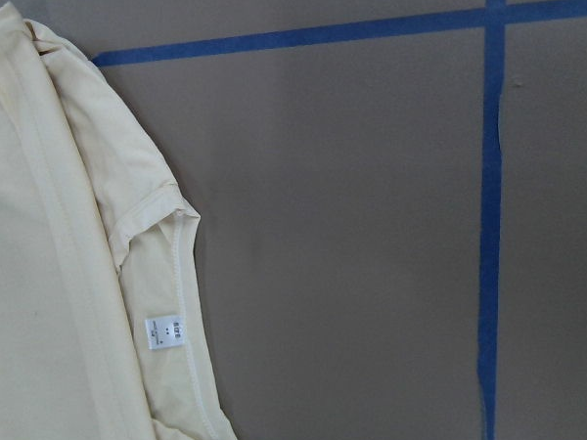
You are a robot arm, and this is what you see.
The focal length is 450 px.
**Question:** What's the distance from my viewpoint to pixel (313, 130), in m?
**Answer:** Pixel (313, 130) sits 0.27 m from the camera.

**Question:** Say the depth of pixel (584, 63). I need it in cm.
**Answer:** From where the picture was taken, pixel (584, 63) is about 23 cm away.

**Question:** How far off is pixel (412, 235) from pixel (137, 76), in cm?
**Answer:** The direct distance between pixel (137, 76) and pixel (412, 235) works out to 21 cm.

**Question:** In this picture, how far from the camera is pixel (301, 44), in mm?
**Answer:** The estimated depth of pixel (301, 44) from the camera is 271 mm.

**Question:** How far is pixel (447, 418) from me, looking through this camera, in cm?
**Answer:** From the viewpoint of this photo, pixel (447, 418) is 25 cm away.

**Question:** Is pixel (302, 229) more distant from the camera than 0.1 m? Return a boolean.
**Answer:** True

